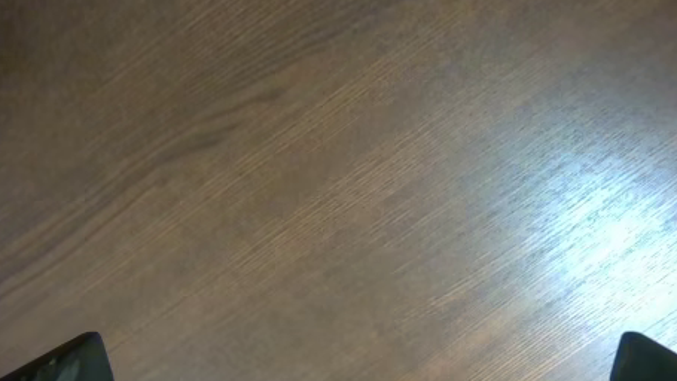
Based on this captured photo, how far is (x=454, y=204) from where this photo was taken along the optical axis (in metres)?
0.335

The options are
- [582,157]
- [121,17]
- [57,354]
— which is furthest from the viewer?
[582,157]

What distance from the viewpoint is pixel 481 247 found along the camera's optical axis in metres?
0.342

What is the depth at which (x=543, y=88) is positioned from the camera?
0.317m

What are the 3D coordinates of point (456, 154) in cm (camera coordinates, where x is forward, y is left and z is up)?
(32.7, -8.1, 2.5)

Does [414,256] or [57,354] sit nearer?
[57,354]

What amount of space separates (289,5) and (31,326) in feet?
0.933

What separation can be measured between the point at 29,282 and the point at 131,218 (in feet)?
0.282

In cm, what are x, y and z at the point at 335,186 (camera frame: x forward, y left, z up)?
(33.1, 0.1, 0.3)

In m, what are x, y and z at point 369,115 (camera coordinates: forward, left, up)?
(0.320, -0.021, 0.050)

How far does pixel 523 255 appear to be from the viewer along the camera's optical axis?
0.344 metres

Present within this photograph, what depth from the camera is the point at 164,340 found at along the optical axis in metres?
0.355

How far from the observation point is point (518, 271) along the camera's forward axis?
0.347m

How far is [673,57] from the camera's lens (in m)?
0.313

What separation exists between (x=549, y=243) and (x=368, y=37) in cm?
19.4

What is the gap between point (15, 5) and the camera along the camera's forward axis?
302 mm

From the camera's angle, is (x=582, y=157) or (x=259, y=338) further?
(x=259, y=338)

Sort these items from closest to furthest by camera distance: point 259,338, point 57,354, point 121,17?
point 57,354
point 121,17
point 259,338

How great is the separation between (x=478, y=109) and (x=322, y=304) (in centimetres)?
17.5

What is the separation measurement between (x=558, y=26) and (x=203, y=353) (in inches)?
13.23

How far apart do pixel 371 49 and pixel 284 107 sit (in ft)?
0.222

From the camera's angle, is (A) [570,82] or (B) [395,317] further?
(B) [395,317]

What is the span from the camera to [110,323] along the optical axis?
0.351 meters
